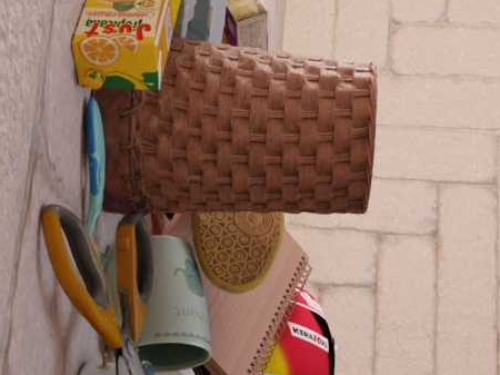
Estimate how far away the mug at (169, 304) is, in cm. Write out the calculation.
Edge pixels: (163, 234), (173, 372)
Physical size across the line of sight ~ 11.8 cm
Size in the image = sqrt((173 - 163)**2 + (372 - 234)**2) = 138 px
Focal length ~ 1020 px
Depth = focal length * physical size / size in the image = 1020 * 11.8 / 138 = 87.2 cm
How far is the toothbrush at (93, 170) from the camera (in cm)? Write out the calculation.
Edge pixels: (94, 97), (93, 244)
Physical size across the line of sight ~ 10.9 cm
Size in the image = sqrt((94 - 93)**2 + (244 - 97)**2) = 147 px
Depth = focal length * physical size / size in the image = 1020 * 10.9 / 147 = 75.6 cm
